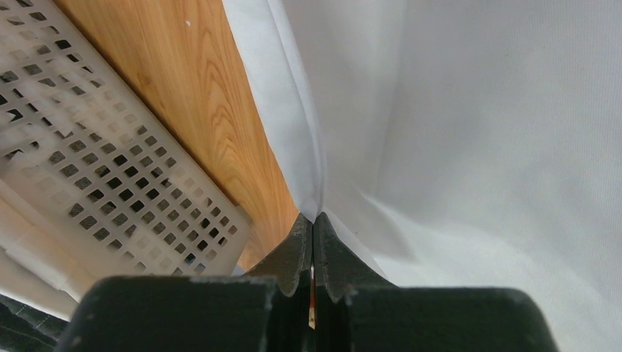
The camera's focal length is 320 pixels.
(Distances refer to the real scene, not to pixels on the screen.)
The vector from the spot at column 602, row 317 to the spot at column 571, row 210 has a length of 2.0in.
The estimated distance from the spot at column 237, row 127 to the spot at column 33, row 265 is 4.9in.
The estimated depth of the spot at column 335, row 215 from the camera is 7.4in.
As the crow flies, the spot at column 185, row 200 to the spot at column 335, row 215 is 4.9in.
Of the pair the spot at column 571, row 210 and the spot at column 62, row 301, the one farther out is the spot at column 62, row 301.
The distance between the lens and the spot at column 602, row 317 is 4.5in.
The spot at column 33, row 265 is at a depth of 6.1in.
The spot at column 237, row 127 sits 7.6in from the camera.
